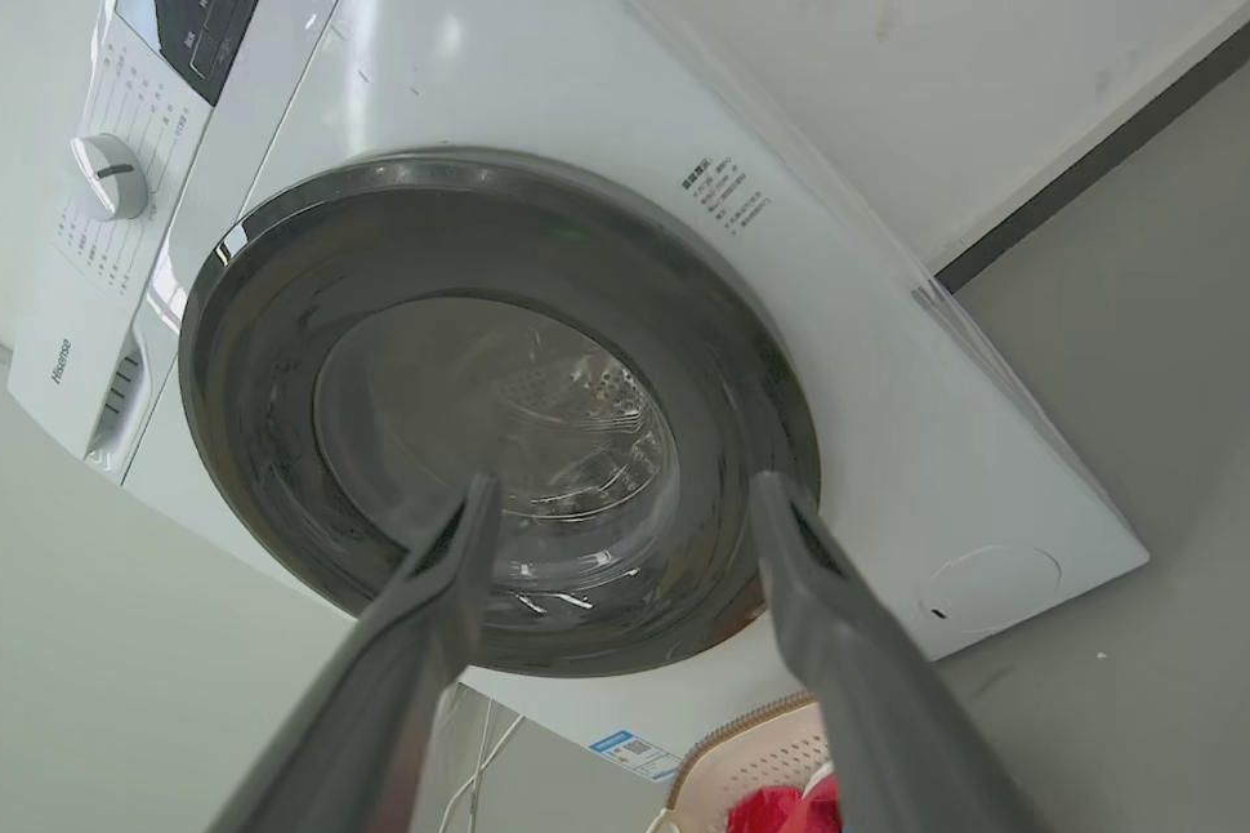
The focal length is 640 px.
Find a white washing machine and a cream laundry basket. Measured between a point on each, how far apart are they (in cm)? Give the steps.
White washing machine: pixel (451, 243), depth ≈ 38.0 cm
Cream laundry basket: pixel (767, 749), depth ≈ 61.9 cm
Difference in the image plane ≈ 48.0 cm
Depth difference = 61.9 − 38.0 = 23.9 cm
Total distance = √(difference in the image plane² + depth difference²) = √(48.0² + 23.9²) = 53.6 cm
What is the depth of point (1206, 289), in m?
0.66
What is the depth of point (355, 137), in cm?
38.4
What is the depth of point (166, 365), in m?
0.51
